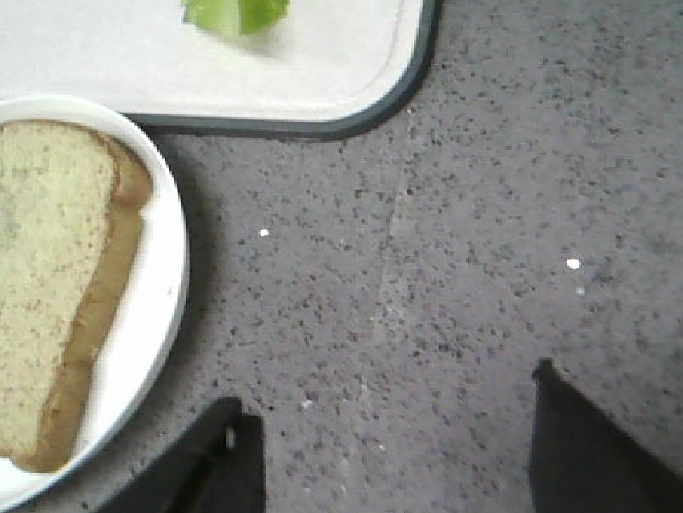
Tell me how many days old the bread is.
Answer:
Can't tell from the photo
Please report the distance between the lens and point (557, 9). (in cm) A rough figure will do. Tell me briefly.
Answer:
31 centimeters, roughly.
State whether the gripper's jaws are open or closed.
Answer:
Open
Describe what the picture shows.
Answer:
A speckled grey surface holds a round white plate with sliced bread on it and a white tray with a dark rim and a bit of something green, with two dark gripper fingers at the bottom edge.
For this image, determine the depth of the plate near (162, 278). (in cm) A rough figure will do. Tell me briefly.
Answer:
Depth: 30 centimeters.
